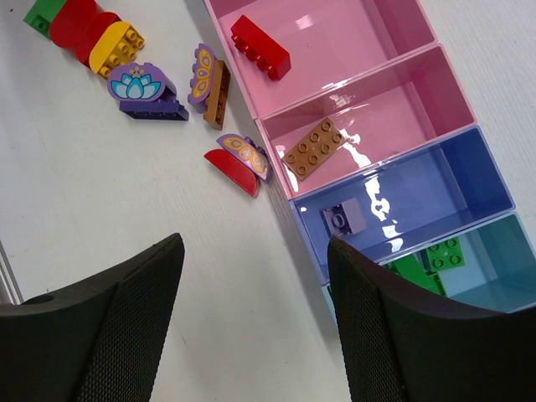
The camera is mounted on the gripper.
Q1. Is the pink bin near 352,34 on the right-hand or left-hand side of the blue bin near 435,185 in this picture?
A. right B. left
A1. B. left

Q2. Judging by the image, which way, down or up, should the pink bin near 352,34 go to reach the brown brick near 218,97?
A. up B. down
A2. B. down

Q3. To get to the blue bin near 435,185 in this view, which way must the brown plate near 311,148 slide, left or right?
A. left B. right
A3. B. right

